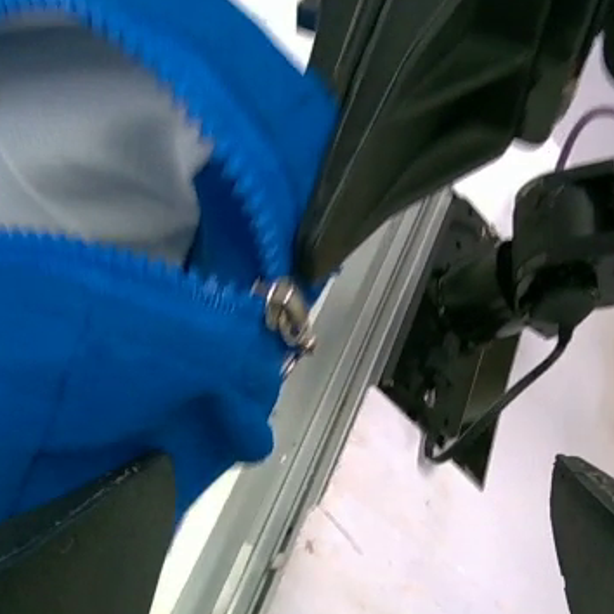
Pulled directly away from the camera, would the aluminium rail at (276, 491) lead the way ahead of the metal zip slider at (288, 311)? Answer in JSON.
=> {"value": "yes"}
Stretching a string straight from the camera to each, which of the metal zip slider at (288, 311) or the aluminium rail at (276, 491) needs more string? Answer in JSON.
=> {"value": "the aluminium rail"}
